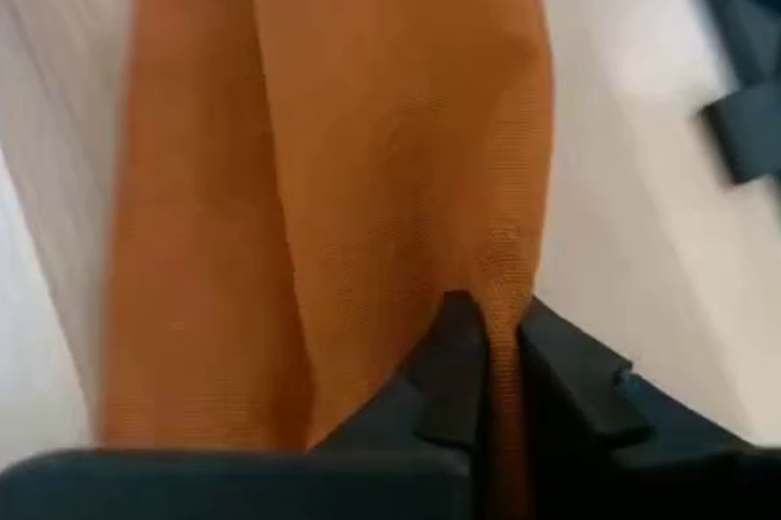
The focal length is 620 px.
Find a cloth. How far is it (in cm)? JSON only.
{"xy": [334, 162], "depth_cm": 12.2}
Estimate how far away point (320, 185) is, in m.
0.122
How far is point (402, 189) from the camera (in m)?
0.118
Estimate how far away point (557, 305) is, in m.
0.146
